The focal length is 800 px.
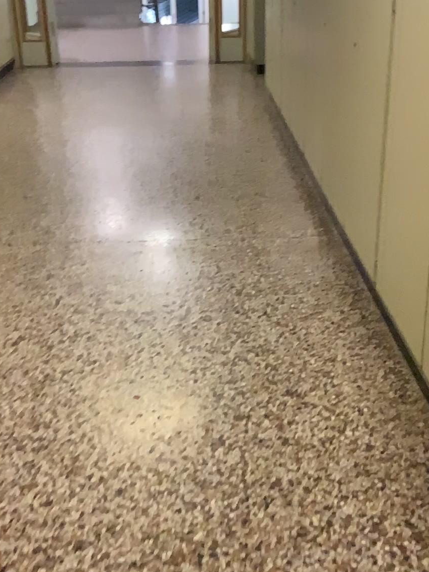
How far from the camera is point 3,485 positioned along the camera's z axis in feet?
7.32

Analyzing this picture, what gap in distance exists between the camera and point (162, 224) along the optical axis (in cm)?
413

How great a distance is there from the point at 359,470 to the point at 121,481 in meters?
0.67

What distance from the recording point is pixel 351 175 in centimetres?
338

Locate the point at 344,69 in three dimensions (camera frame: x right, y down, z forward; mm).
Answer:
(563, -941, 3466)

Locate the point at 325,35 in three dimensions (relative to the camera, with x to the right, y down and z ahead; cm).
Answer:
(54, -123, 390)

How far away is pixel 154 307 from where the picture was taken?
10.7 feet

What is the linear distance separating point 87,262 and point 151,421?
137 cm

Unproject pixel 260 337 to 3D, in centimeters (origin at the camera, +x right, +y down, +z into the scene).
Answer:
(17, 19, 300)

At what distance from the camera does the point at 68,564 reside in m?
1.94

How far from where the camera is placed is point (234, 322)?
312cm

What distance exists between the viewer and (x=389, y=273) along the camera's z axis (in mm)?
2860

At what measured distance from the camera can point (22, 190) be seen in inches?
186

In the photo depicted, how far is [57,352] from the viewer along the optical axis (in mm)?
2932
